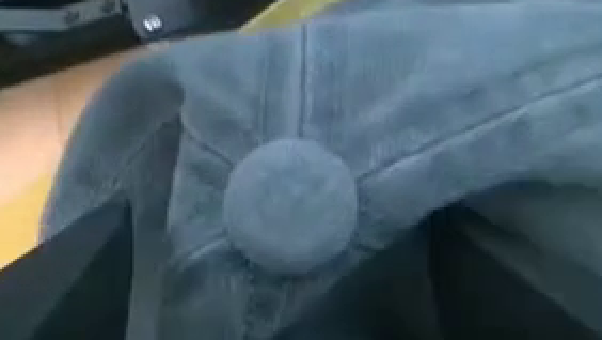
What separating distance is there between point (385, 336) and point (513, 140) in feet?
0.128

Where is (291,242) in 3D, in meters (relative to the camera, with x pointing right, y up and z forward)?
(-0.002, -0.010, 0.101)

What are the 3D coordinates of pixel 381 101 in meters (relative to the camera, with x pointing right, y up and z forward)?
(0.012, 0.011, 0.109)

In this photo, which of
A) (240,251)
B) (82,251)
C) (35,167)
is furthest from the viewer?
(35,167)

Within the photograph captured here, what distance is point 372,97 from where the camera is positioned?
0.361ft

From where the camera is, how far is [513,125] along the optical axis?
4.28 inches

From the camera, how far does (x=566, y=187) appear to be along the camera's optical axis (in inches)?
4.58

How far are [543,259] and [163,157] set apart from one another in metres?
0.061

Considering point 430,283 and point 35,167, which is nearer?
point 430,283

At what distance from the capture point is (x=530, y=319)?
0.082m

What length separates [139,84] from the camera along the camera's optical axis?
0.385 feet

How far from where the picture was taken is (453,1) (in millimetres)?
133

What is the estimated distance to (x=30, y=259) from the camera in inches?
3.15

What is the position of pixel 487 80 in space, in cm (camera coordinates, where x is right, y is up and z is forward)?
(2.9, 1.4, 11.1)

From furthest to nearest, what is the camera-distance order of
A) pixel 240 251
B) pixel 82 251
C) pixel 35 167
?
1. pixel 35 167
2. pixel 240 251
3. pixel 82 251

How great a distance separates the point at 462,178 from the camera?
10.7 centimetres

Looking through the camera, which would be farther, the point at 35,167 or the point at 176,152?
the point at 35,167

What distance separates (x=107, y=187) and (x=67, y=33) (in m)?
0.261

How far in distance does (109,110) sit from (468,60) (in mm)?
61

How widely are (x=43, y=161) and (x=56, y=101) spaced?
0.039 m

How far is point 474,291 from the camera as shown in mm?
95
